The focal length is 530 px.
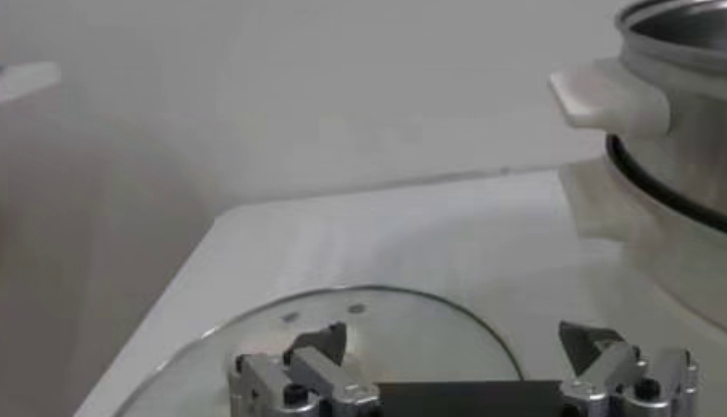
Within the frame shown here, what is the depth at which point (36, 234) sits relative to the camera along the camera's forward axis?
2.473 ft

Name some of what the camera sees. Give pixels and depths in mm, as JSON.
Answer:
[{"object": "lid", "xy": [426, 342], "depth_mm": 398}]

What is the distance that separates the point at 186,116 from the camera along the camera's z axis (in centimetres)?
65.9

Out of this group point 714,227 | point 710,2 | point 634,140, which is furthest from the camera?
point 710,2

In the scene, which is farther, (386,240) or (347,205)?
(347,205)

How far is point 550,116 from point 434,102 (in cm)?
14.1

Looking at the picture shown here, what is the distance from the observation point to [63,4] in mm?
614

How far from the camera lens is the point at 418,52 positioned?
1.953 feet

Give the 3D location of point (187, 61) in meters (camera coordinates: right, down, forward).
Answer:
(-0.197, -0.167, 0.628)

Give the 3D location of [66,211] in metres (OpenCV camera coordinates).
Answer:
(-0.381, 0.004, 0.734)

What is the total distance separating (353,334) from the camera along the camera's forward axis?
41.8 centimetres

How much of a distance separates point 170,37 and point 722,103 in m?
0.574

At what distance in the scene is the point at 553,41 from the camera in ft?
1.876

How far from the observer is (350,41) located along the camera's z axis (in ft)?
1.959

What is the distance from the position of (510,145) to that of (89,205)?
0.543 metres

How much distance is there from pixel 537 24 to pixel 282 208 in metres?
0.367

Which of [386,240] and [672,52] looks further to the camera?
[386,240]

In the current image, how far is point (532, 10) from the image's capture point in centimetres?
56.0
